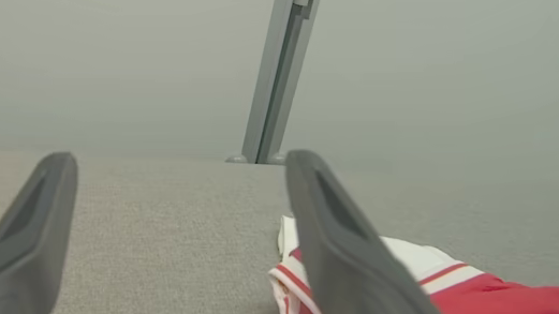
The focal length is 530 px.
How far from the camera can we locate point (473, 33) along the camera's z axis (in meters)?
0.89

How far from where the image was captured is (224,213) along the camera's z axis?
16.62 inches

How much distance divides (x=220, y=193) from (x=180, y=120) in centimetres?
34.8

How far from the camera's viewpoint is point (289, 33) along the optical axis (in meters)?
0.80

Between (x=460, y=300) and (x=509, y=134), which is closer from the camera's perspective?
(x=460, y=300)

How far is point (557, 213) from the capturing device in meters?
0.59

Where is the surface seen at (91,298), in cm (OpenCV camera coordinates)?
(-10.6, 8.1, 29.9)

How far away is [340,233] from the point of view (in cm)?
8.6

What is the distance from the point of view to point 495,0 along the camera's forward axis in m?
0.87

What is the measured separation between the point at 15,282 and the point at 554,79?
1.04 meters

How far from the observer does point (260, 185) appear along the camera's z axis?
485 millimetres

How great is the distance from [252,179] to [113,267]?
7.56 inches

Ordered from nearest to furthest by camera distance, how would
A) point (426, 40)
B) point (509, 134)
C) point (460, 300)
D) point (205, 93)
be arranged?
1. point (460, 300)
2. point (205, 93)
3. point (426, 40)
4. point (509, 134)

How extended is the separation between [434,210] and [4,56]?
0.54 m

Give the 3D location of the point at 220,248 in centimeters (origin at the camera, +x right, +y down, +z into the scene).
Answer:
(-4.2, 6.3, 37.6)

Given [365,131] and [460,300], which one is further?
[365,131]

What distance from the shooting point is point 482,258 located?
453mm

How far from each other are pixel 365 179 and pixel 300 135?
0.33 metres

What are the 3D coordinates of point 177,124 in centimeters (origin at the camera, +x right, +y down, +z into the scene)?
(-15.1, -4.6, 78.1)

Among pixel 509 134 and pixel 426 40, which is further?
pixel 509 134

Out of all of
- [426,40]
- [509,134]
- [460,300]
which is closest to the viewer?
[460,300]

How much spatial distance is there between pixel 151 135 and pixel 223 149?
119mm

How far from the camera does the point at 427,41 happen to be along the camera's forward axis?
87.1cm
